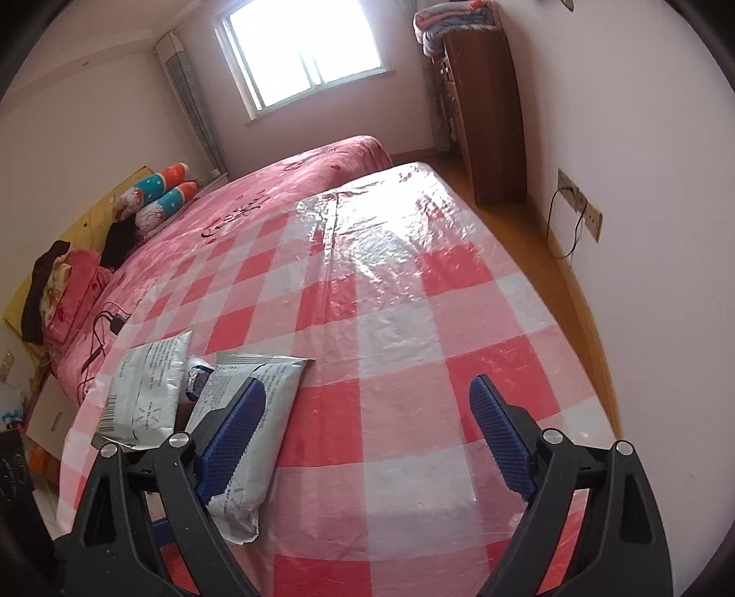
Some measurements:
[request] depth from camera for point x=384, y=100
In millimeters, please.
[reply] 1963 millimeters.
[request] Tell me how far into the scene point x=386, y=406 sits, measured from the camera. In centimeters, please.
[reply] 16.0 centimeters.
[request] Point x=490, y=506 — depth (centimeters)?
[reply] 10.0 centimeters.
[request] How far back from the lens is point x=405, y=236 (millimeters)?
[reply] 283 millimeters.
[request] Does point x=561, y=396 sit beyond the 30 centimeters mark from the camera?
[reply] Nope.
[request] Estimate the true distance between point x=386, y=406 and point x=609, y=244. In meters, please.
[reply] 0.735 meters.
